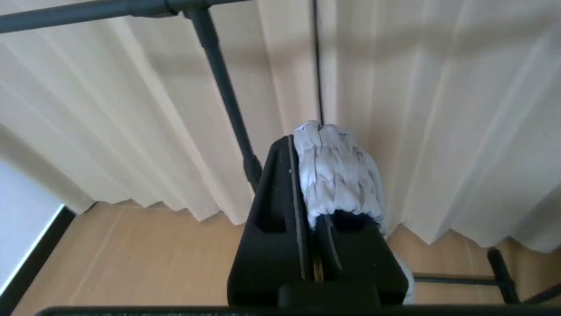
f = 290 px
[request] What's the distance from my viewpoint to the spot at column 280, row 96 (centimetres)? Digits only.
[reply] 78.5
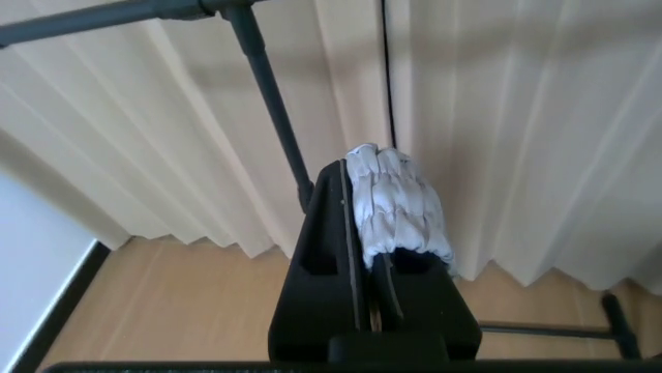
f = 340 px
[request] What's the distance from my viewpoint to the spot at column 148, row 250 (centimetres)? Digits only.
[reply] 158.8
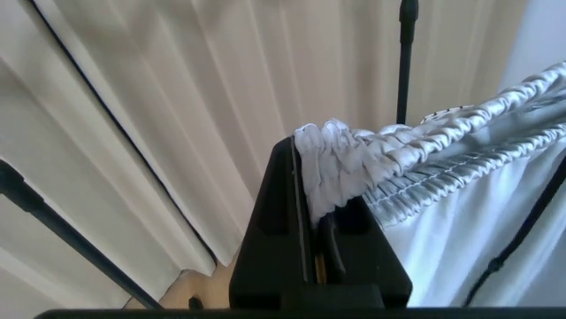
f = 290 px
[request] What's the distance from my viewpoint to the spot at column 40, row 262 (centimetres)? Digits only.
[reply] 80.4
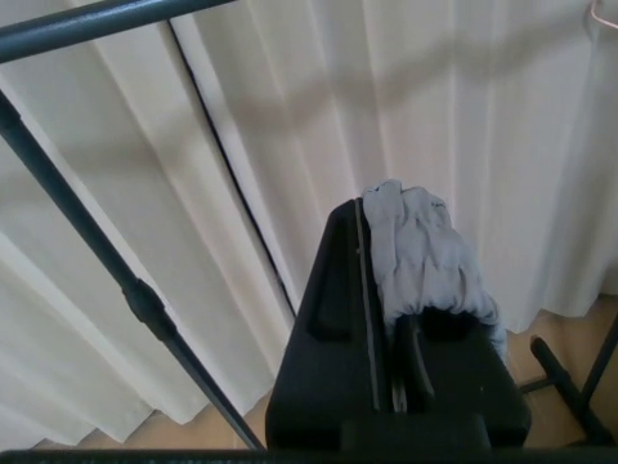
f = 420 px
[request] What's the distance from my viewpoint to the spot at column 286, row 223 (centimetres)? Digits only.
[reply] 81.4
